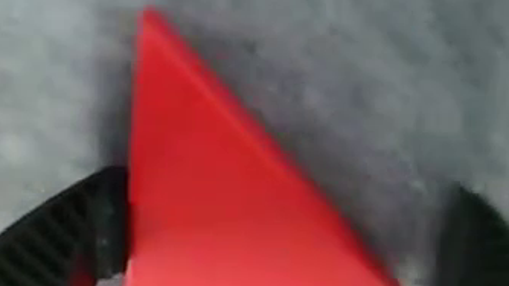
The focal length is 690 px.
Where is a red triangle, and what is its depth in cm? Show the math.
Location: (253, 285)
Edges: (132, 229), (358, 242)
Size in the image = √((358 - 132)² + (242 - 229)²) = 226 px
Actual size ≈ 3.7 cm
Distance from the camera = focal length · actual size / size in the image = 690 · 3.7 / 226 = 11.3 cm
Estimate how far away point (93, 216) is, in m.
0.11
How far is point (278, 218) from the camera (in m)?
0.11
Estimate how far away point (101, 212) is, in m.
0.11
